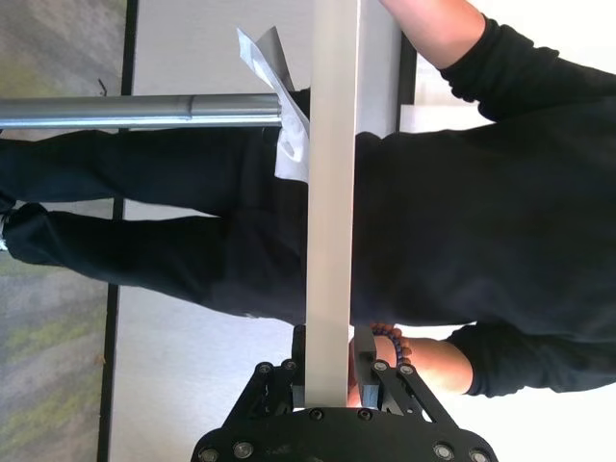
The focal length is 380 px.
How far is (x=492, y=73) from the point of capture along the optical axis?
586mm

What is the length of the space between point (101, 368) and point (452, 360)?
1273mm

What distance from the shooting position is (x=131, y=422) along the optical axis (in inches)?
54.24

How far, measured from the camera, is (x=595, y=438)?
118.5 cm

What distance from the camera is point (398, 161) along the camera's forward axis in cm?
63.1

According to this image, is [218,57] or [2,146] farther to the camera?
[218,57]

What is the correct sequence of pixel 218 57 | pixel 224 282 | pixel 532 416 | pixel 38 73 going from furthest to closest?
pixel 218 57 → pixel 532 416 → pixel 38 73 → pixel 224 282

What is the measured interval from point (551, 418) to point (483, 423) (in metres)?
0.209

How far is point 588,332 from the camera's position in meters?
0.530

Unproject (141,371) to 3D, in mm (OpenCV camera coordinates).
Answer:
(-608, 502, 1373)

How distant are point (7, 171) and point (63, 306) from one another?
0.564m

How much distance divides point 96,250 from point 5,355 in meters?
0.502

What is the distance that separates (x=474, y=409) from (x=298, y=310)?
878mm

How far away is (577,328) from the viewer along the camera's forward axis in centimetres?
53.1

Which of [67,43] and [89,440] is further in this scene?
[89,440]

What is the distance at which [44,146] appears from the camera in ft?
2.432

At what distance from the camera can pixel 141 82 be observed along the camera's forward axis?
1388mm

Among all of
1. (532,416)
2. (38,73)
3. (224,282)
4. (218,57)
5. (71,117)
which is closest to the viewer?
(71,117)

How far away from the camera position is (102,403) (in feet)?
4.499

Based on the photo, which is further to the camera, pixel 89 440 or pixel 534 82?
pixel 89 440

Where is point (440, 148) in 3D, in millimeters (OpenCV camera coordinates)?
(216, -138, 620)

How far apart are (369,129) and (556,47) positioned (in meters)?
0.633

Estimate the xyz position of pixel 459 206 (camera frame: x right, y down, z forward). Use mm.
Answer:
(227, -40, 569)
